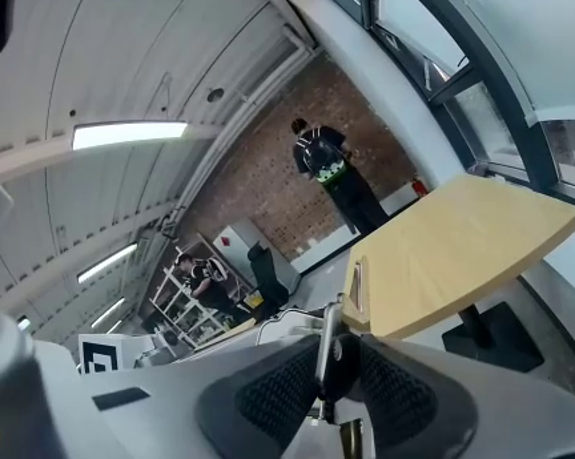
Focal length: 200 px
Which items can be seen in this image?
Table, people, office chair, shelves, windows, ceiling lights, gripper
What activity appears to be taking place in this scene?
Possibly handling an object on a table
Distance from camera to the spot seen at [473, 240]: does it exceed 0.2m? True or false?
true
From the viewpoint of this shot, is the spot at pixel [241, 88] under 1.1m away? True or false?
false
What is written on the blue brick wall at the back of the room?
The brick wall is reddish-brown, not blue, and no writing is visible on it.
